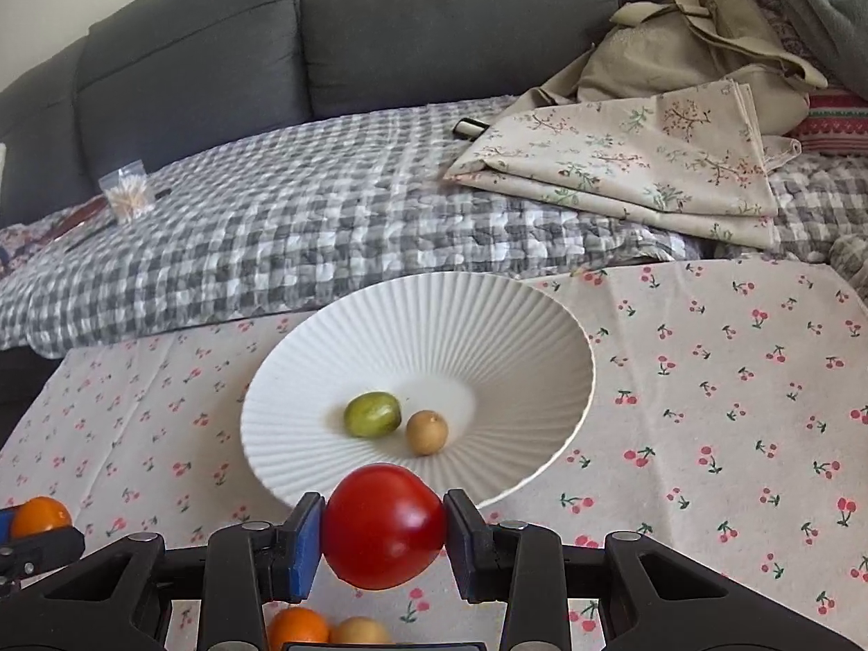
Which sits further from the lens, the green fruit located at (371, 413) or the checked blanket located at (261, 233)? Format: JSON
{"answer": "checked blanket"}
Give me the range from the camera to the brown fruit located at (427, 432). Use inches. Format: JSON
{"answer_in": 11.4}
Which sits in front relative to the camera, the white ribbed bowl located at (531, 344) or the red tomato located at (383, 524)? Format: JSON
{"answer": "red tomato"}
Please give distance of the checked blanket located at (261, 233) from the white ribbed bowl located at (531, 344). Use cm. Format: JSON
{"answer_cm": 29.5}
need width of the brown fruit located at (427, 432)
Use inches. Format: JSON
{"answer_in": 1.0}
